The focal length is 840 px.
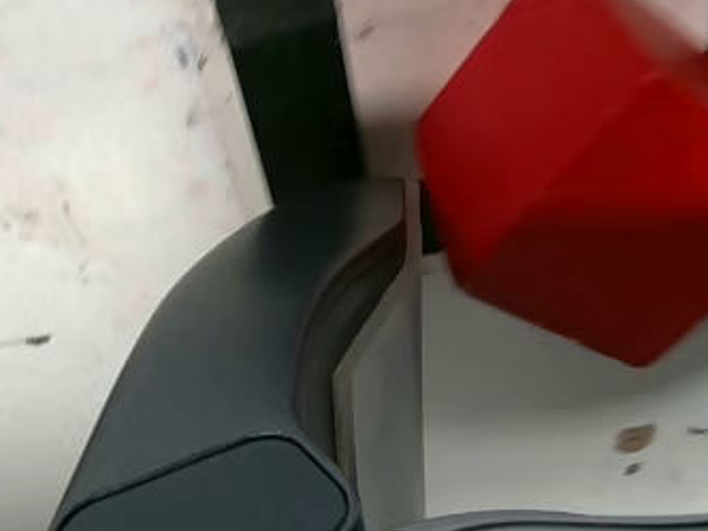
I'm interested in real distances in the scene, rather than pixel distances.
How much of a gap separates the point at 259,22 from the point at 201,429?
0.074 m

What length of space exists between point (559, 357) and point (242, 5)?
0.357 feet

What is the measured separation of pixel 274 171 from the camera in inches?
5.83

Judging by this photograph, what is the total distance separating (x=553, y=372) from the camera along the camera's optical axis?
0.194 m

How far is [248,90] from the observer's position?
0.137 m

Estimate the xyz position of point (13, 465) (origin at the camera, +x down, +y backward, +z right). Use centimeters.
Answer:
(4.7, -19.6, -8.0)

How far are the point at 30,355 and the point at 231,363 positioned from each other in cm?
10.4

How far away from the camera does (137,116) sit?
138 millimetres

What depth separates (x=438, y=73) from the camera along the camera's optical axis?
138 millimetres

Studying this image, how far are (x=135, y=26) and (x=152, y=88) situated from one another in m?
0.011

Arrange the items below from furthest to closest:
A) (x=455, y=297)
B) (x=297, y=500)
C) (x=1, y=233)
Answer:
(x=455, y=297) → (x=1, y=233) → (x=297, y=500)

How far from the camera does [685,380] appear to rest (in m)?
0.202

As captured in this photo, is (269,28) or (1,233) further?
(1,233)

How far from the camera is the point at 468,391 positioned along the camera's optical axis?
0.641 ft

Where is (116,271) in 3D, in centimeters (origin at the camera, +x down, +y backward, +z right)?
(0.1, -16.0, -4.5)

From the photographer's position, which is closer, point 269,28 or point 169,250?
point 269,28

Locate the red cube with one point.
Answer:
(610,184)

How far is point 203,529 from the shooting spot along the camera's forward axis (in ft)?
0.225
